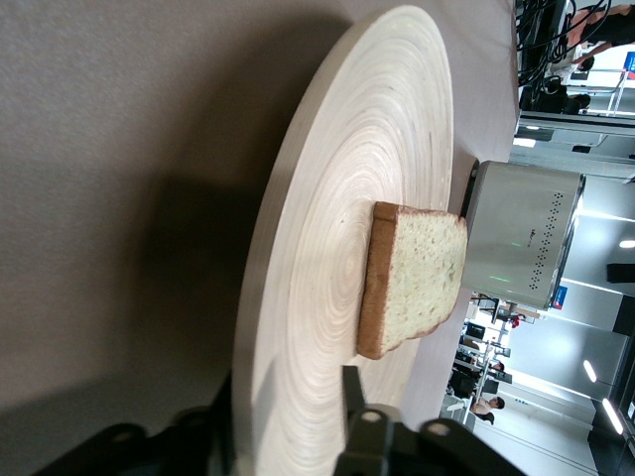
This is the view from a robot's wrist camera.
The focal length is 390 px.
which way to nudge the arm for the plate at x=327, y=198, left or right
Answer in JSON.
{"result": "right"}
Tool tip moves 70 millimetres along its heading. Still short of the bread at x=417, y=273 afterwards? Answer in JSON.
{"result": true}
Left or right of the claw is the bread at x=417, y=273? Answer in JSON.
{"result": "right"}
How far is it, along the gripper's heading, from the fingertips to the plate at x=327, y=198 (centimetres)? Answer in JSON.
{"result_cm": 3}
